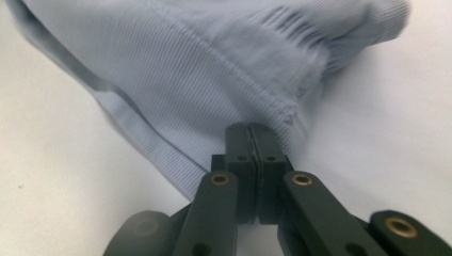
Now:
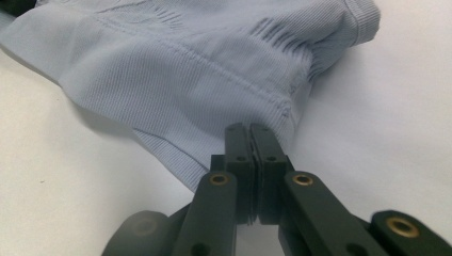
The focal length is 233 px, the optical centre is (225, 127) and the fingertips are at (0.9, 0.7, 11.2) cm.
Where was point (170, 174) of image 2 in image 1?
[167, 181]
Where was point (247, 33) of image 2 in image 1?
[259, 21]
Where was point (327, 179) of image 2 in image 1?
[334, 184]
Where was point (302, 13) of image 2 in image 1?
[323, 1]
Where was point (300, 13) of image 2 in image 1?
[320, 1]
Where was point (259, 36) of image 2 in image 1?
[273, 26]
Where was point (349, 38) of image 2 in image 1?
[371, 35]
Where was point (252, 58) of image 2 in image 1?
[260, 51]
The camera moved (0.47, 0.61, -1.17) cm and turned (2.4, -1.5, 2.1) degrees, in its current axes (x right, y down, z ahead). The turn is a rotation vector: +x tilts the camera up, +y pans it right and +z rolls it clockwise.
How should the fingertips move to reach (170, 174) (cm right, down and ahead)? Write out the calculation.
Match in image 1: (167, 181)
Lens distortion: small
Corrected for the turn = (167, 181) rotated by (-2.4, 1.5, -2.1) degrees = (175, 193)
Disparity in y = 193 - 174 = 19 px
Pixels from centre = 193 - 127 = 66 px
Depth = (focal length * move down - pixels from centre * move ahead) / disparity = (233 * 0.61 - 66 * (-1.17)) / 19 = (142.13 - (-77.22)) / 19 = 219.35 / 19 = 11.5 cm
Right of the camera = (x - centre x) * depth / focal length = (170 - 225) * 11.5 / 233 = -2.7 cm
Down from the camera = (y - centre y) * depth / focal length = (174 - 127) * 11.5 / 233 = 2.3 cm
From the fingertips = (right, down, depth) - fingertips = (-2.7, 2.3, 11.5) - (0.9, 0.7, 11.2) = (-3.6, 1.6, 0.3) cm
Would the fingertips close on that exact spot? maybe
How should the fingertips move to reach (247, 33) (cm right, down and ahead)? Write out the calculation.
Match in image 1: (259, 21)
Lens distortion: small
Corrected for the turn = (259, 21) rotated by (-2.4, 1.5, -2.1) degrees = (261, 31)
Disparity in x = 261 - 247 = 14 px
Pixels from centre = 261 - 225 = 36 px
Depth = (focal length * move right - pixels from centre * move ahead) / disparity = (233 * 0.47 - 36 * (-1.17)) / 14 = (109.51 - (-42.12)) / 14 = 151.63 / 14 = 10.8 cm
Right of the camera = (x - centre x) * depth / focal length = (247 - 225) * 10.8 / 233 = 1.0 cm
Down from the camera = (y - centre y) * depth / focal length = (33 - 127) * 10.8 / 233 = -4.4 cm
From the fingertips = (right, down, depth) - fingertips = (1.0, -4.4, 10.8) - (0.9, 0.7, 11.2) = (0.1, -5.1, -0.4) cm
Would the fingertips close on that exact spot? no
